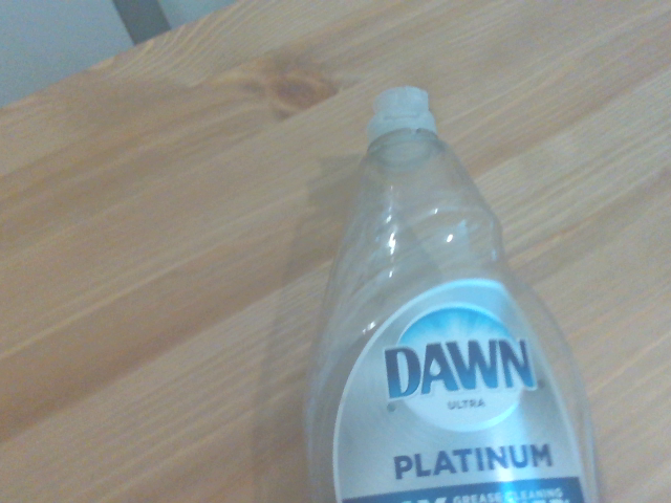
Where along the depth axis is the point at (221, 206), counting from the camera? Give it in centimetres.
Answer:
30.9 cm
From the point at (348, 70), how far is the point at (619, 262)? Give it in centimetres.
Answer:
16.8 cm
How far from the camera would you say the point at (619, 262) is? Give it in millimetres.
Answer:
293 mm
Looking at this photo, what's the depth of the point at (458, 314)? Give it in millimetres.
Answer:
183 mm
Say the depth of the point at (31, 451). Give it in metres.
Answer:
0.262 m
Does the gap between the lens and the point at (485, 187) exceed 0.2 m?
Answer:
Yes
